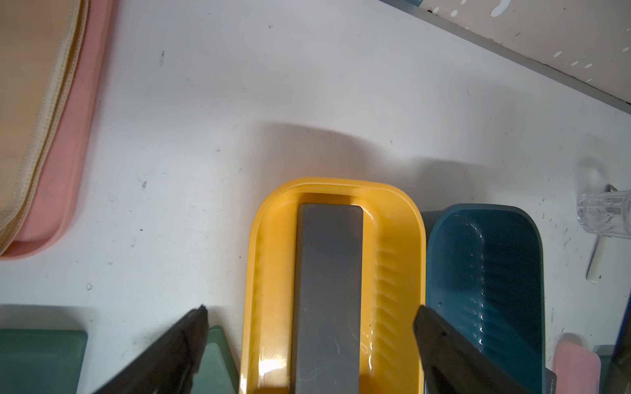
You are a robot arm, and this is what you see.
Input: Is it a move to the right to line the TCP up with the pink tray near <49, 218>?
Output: No.
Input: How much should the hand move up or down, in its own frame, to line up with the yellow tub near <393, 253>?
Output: Down 7.3 centimetres.
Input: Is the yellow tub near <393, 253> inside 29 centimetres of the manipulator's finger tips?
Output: Yes.
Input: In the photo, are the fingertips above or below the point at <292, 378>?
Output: Above.
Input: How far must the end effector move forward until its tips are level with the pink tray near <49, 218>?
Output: Around 9.4 centimetres.
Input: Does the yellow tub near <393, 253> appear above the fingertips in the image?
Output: Yes.
